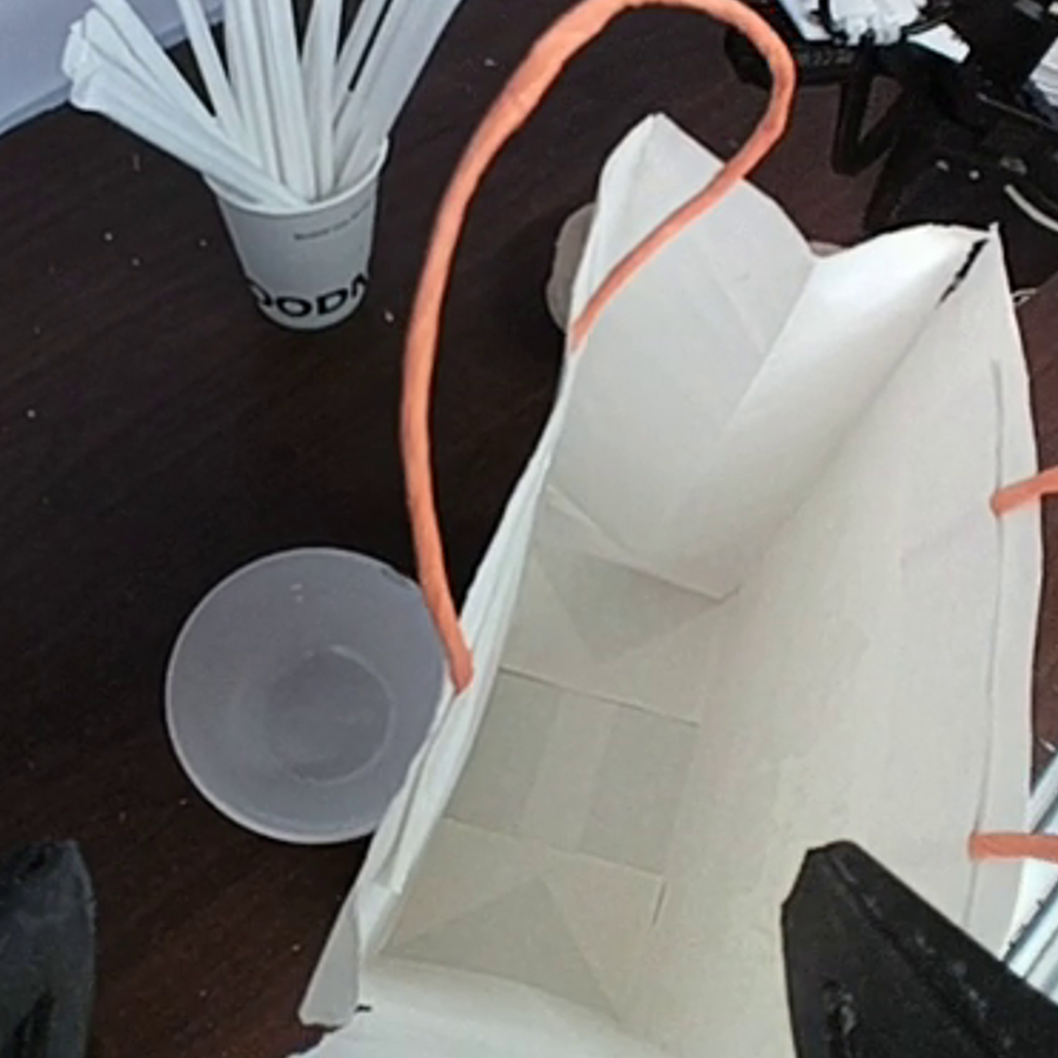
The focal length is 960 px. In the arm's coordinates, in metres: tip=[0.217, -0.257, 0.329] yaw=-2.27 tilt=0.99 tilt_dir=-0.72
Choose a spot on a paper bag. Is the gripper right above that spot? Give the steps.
Paper bag: at (751, 685)
Going straight down, the gripper lands at: (416, 940)
Gap right in the picture ≈ 0.125 m
Gap up in the picture ≈ 0.089 m
Picture right, in the arm's axes = (cos(yaw), sin(yaw)) = (cos(-2.27), sin(-2.27)) = (-0.644, -0.765)
Picture up, in the arm's axes = (-sin(yaw), cos(yaw)) = (0.765, -0.644)
Move = gap right * picture right + gap up * picture up = 0.125 * (-0.644, -0.765) + 0.089 * (0.765, -0.644) = (-0.012, -0.153) m
Goal = tip + move = (0.217, -0.257) + (-0.012, -0.153) = (0.205, -0.410) m
Length of the move = sqrt((-0.012)^2 + (-0.153)^2) = 0.153 m
Lined up (within 0.02 m)? 0.153 >= 0.02, so no
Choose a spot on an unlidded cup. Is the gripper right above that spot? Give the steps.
Unlidded cup: at (306, 258)
Going straight down, the gripper lands at: (416, 940)
Gap right in the picture ≈ -0.057 m
Gap up in the picture ≈ 0.297 m
Picture right, in the arm's axes = (cos(yaw), sin(yaw)) = (cos(-2.27), sin(-2.27)) = (-0.644, -0.765)
Picture up, in the arm's axes = (-sin(yaw), cos(yaw)) = (0.765, -0.644)
Move = gap right * picture right + gap up * picture up = -0.057 * (-0.644, -0.765) + 0.297 * (0.765, -0.644) = (0.264, -0.148) m
Goal = tip + move = (0.217, -0.257) + (0.264, -0.148) = (0.481, -0.405) m
Length of the move = sqrt(0.264^2 + (-0.148)^2) = 0.303 m
Lined up (within 0.02 m)? 0.303 >= 0.02, so no
